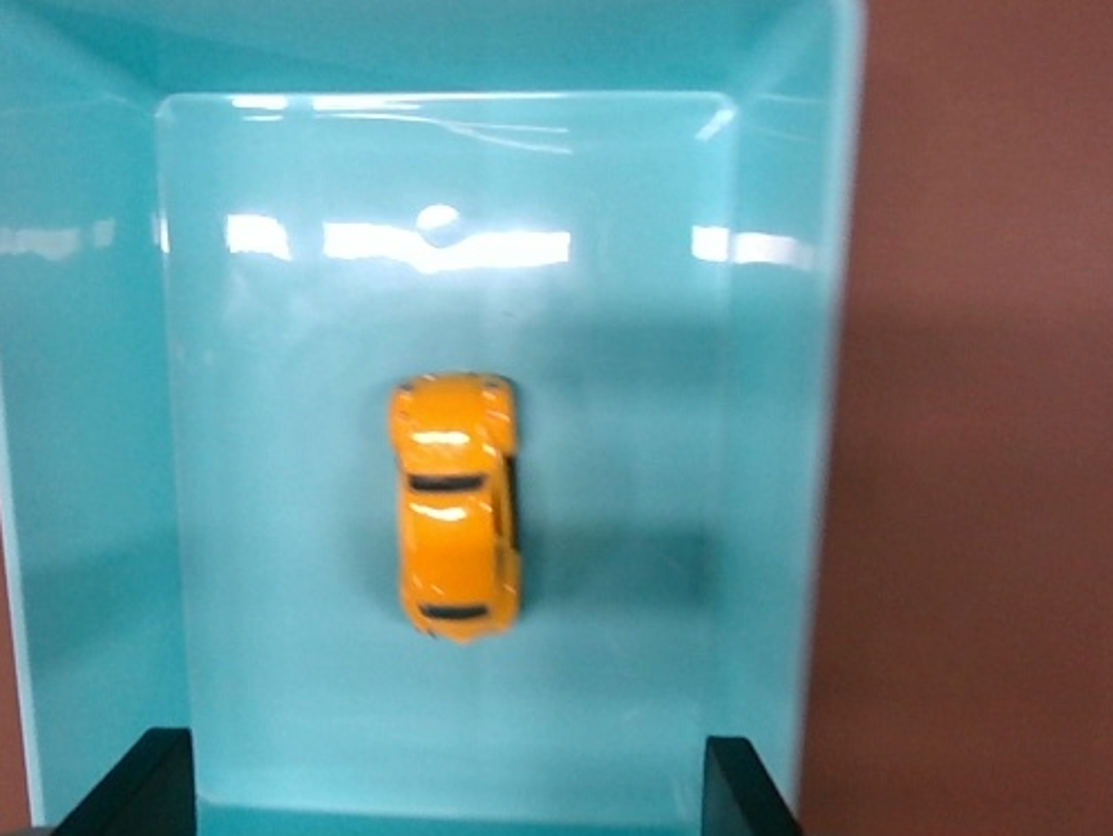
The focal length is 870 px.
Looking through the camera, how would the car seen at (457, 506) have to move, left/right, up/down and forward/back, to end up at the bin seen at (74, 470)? 13.0 cm left, 1.3 cm up and 1.8 cm back
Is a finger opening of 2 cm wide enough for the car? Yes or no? no
